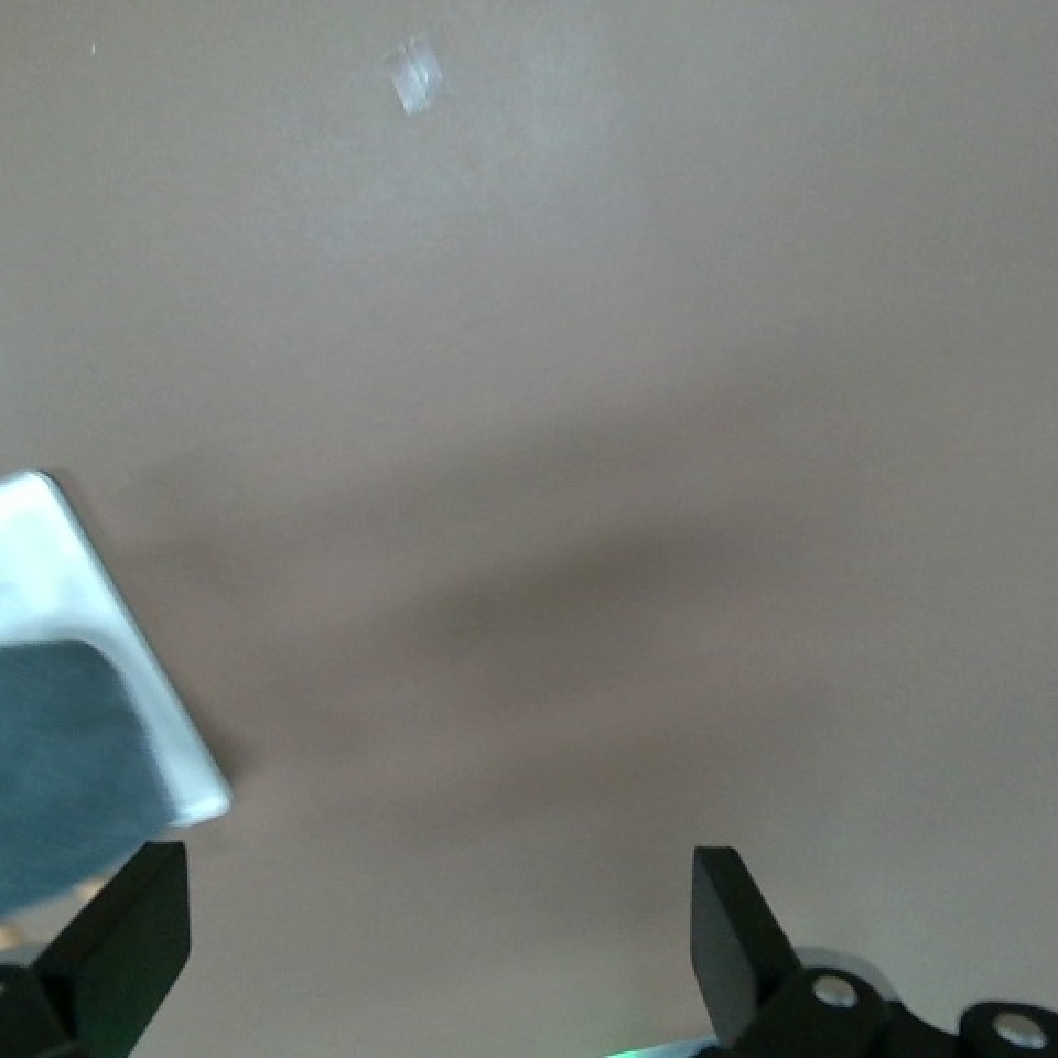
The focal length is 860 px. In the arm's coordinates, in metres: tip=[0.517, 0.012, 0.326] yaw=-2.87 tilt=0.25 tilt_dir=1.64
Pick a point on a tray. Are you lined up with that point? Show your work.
Tray: pixel (16, 580)
Spot straight below the gripper: (508, 456)
Gap right in the image ~ -0.297 m
Gap up in the image ~ -0.070 m
Image right, in the arm's axes = (cos(yaw), sin(yaw)) = (cos(-2.87), sin(-2.87)) = (-0.963, -0.268)
Image up, in the arm's axes = (-sin(yaw), cos(yaw)) = (0.268, -0.963)
Move = gap right * image right + gap up * image up = -0.297 * (-0.963, -0.268) + (-0.070) * (0.268, -0.963) = (0.267, 0.147) m
New position = tip + move = (0.517, 0.012) + (0.267, 0.147) = (0.784, 0.159) m
Length of the move = sqrt(0.267**2 + 0.147**2) = 0.305 m
Lined up (within 0.02 m)? 0.305 >= 0.02, so no
